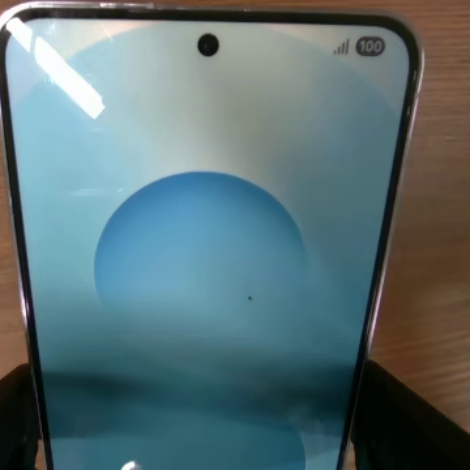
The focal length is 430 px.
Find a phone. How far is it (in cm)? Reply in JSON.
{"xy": [208, 124], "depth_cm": 7.4}
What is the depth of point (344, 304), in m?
0.085
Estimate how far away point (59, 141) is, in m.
0.075
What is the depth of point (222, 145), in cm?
7.5
